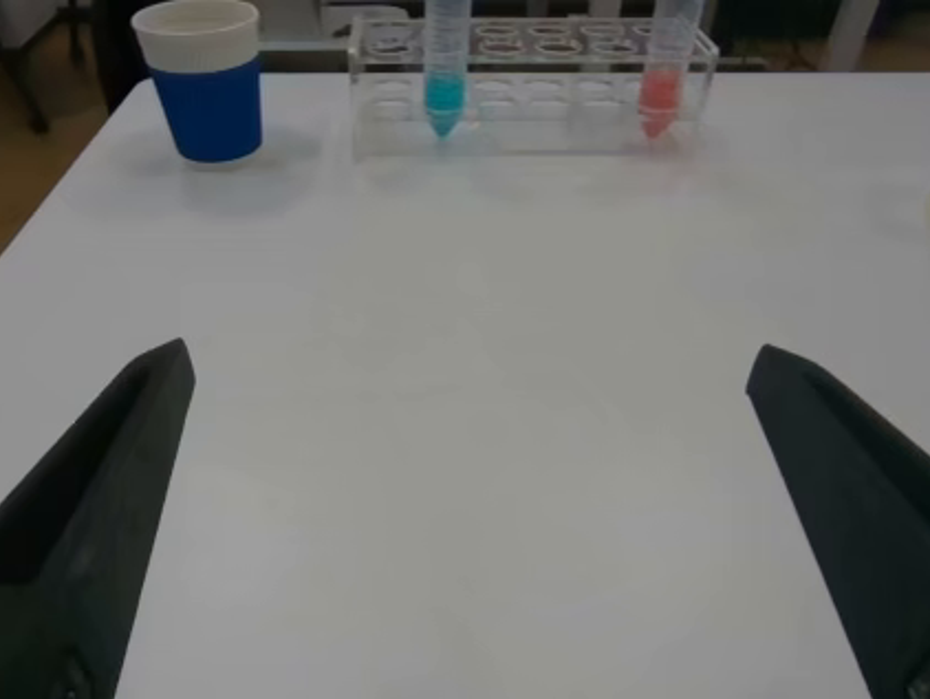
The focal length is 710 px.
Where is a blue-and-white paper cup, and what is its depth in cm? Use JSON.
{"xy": [199, 42], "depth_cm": 42.0}
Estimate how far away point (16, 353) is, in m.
0.349
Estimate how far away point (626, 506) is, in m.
0.281
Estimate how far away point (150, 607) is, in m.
0.250
